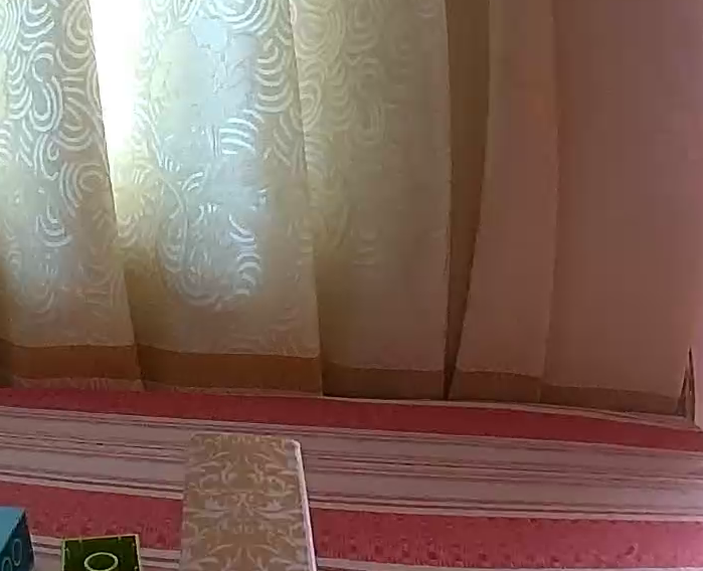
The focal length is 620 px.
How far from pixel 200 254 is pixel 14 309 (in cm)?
17.1

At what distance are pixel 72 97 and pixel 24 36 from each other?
6.8cm

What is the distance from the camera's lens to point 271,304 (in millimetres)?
489

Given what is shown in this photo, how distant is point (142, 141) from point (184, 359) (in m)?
0.186

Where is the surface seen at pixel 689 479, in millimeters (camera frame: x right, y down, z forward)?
(270, 131, 415)

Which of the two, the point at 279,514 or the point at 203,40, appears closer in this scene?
the point at 279,514

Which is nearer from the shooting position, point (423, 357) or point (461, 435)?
point (461, 435)

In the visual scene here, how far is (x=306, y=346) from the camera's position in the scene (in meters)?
0.503

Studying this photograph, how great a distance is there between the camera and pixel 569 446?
0.452m

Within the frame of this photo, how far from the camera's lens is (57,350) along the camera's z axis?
0.480 m

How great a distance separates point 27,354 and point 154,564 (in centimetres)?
30.1

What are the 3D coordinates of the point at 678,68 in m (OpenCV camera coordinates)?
(0.289, -0.205, 0.468)

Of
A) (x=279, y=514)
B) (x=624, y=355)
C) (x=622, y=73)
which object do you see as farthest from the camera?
(x=624, y=355)

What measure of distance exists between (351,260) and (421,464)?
178 mm

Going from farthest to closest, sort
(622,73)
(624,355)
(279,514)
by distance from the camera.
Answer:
(624,355), (622,73), (279,514)

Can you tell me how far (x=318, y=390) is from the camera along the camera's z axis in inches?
20.22

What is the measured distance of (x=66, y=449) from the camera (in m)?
0.370

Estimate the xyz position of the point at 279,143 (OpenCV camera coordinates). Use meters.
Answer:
(-0.051, -0.108, 0.457)

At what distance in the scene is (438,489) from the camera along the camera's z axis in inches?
14.46

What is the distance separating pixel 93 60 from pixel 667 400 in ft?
1.939

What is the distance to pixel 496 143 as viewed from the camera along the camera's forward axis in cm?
46.7

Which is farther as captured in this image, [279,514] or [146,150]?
[146,150]

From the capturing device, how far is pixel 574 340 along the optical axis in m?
0.525
